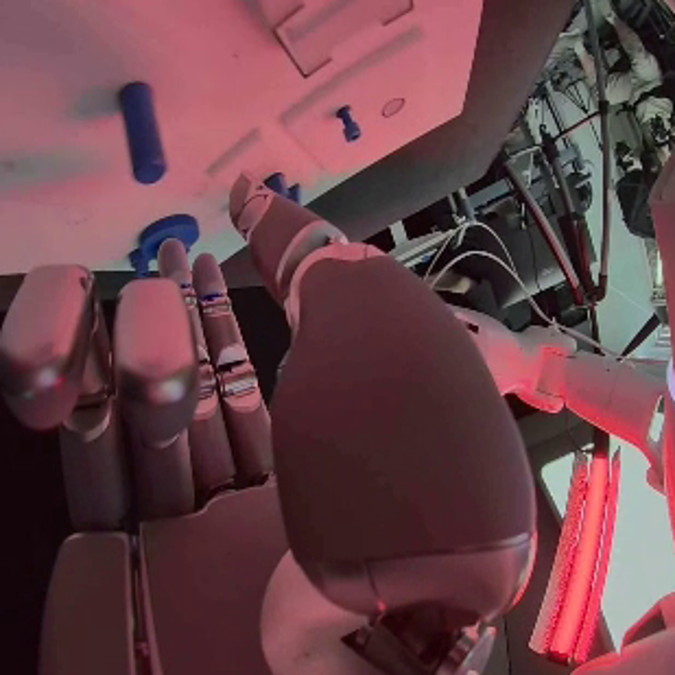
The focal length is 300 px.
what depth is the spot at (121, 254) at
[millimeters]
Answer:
approx. 230 millimeters
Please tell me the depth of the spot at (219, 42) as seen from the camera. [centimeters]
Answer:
approx. 10.5 centimeters
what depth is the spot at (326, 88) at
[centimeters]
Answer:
approx. 16.9 centimeters
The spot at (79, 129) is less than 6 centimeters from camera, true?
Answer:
no
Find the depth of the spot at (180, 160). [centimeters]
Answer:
approx. 16.6 centimeters
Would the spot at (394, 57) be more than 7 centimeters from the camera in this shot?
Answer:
yes
